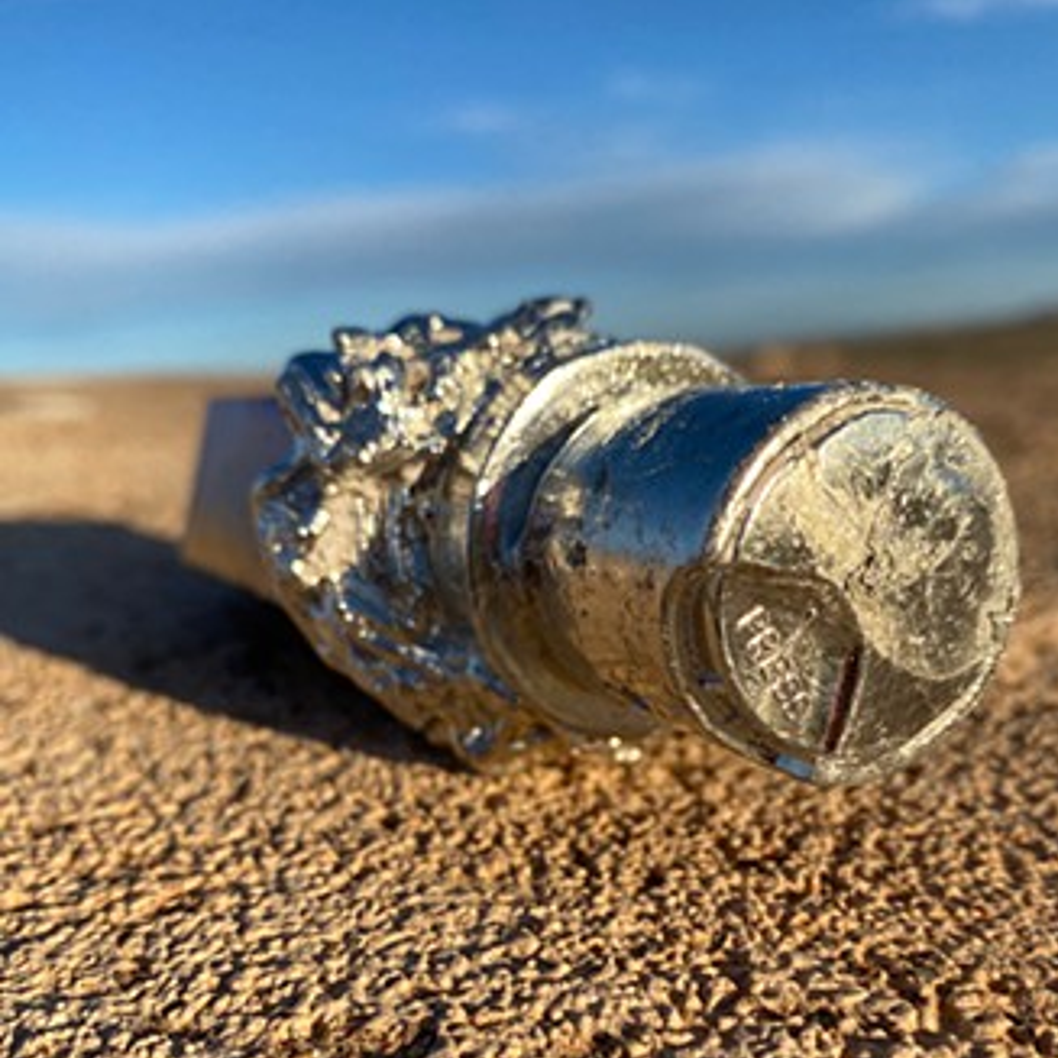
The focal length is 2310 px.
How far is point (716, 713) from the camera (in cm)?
13.5
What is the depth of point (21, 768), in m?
0.163
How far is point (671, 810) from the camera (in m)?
0.152
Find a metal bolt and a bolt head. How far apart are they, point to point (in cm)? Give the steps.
Metal bolt: at (622, 541), depth ≈ 13.6 cm
Bolt head: at (855, 587), depth ≈ 13.2 cm
Difference in the image plane ≈ 1.4 cm
Depth difference = 13.6 − 13.2 = 0.4 cm
Distance = √(difference in the image plane² + depth difference²) = √(1.4² + 0.4²) = 1.5 cm
